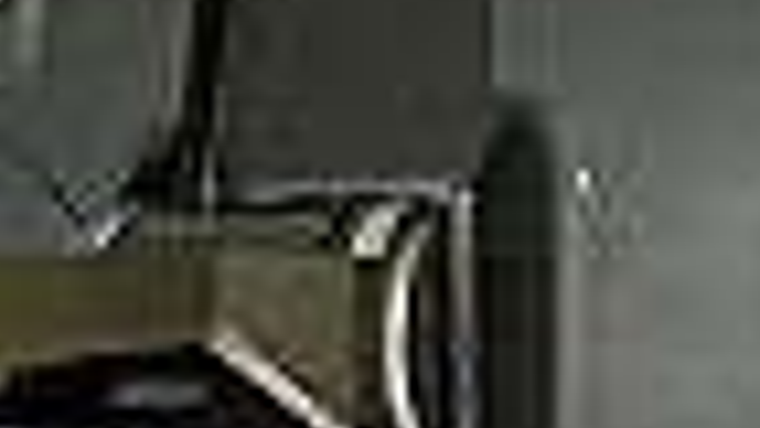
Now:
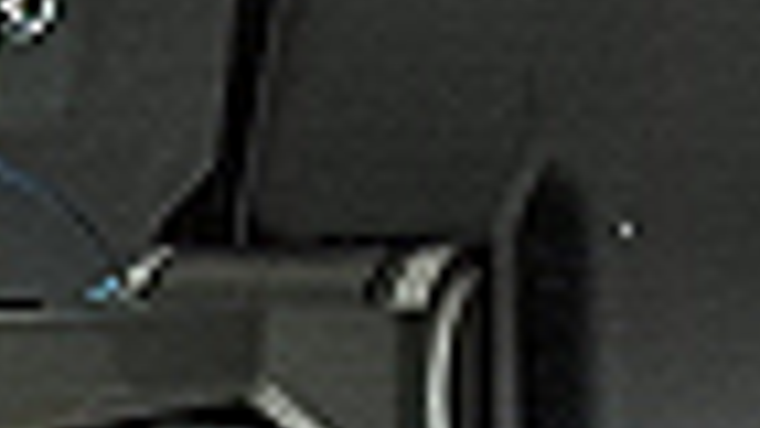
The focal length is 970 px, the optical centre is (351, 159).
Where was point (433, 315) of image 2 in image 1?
[390, 263]
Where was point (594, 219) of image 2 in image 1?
[551, 168]
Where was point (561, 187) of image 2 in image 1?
[519, 137]
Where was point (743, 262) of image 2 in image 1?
[695, 206]
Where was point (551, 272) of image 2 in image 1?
[509, 220]
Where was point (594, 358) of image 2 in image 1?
[550, 302]
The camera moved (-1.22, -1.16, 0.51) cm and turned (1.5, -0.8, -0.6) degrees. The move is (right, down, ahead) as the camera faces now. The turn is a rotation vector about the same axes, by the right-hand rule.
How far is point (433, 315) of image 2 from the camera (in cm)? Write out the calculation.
Same point in image 1: (390, 263)
Lens distortion: small
With the camera's turn undone = (390, 263) rotated by (-1.5, 0.8, 0.6) degrees = (402, 289)
Parallax in x = 402 - 433 = -31 px
Pixels from centre = 402 - 351 = 51 px
Depth = (focal length * move right - pixels from centre * move ahead) / parallax = (970 * (-1.22) - 51 * 0.51) / (-31) = (-1183.4 - 26.01) / (-31) = -1209.41 / (-31) = 39.0 cm
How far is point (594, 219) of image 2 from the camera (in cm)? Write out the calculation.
Same point in image 1: (551, 168)
Lens distortion: small
With the camera's turn undone = (551, 168) rotated by (-1.5, 0.8, 0.6) degrees = (565, 196)
Parallax in x = 565 - 594 = -29 px
Pixels from centre = 565 - 351 = 214 px
Depth = (focal length * move right - pixels from centre * move ahead) / parallax = (970 * (-1.22) - 214 * 0.51) / (-29) = (-1183.4 - 109.14) / (-29) = -1292.54 / (-29) = 44.6 cm
